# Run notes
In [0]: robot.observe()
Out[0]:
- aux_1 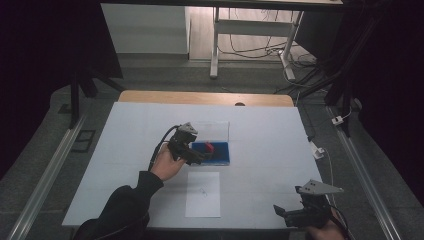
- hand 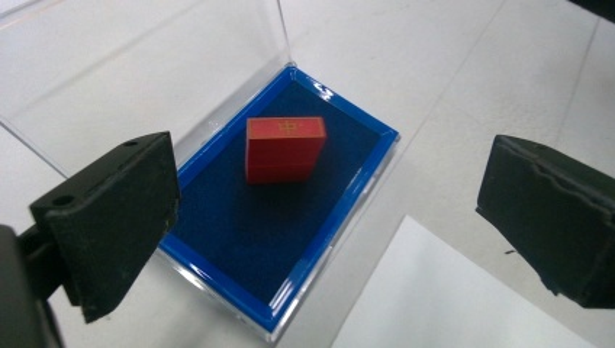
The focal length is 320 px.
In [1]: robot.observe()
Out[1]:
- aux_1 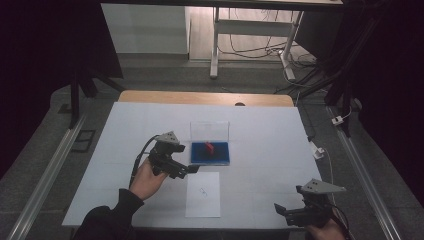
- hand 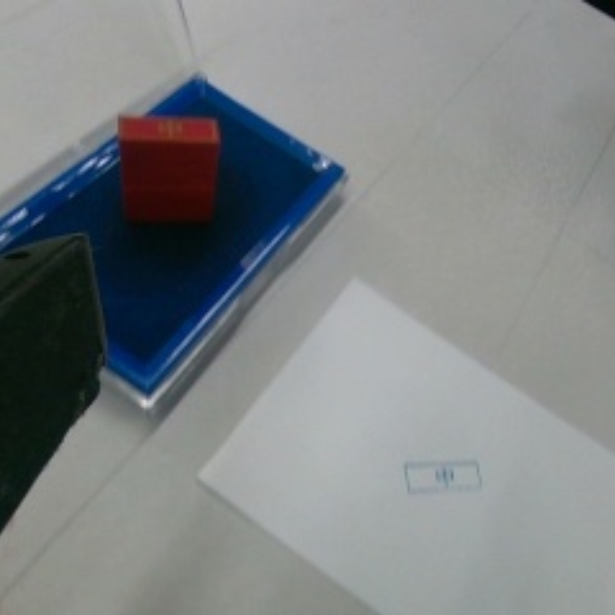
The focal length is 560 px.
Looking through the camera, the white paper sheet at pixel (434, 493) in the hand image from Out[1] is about two hundred two millimetres away.
